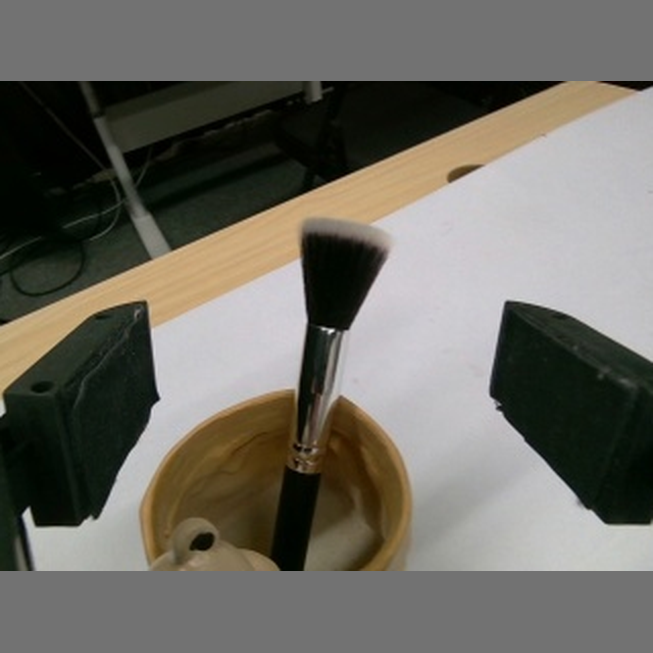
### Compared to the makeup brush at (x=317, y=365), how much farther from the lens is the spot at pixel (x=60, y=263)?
Approximately 127 cm

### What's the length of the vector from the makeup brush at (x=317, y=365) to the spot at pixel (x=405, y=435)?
Approximately 10 cm

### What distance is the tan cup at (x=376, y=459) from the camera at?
Approximately 14 cm

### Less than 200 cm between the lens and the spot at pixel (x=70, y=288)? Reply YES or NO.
YES

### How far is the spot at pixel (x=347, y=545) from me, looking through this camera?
Approximately 17 cm

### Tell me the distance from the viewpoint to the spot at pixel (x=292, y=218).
Approximately 36 cm

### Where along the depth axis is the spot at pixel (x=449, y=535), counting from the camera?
Approximately 18 cm

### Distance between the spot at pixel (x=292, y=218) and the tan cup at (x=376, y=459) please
Approximately 26 cm

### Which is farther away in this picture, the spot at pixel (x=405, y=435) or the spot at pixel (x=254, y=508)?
The spot at pixel (x=405, y=435)

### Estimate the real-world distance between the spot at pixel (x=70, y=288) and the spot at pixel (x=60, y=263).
Approximately 15 cm

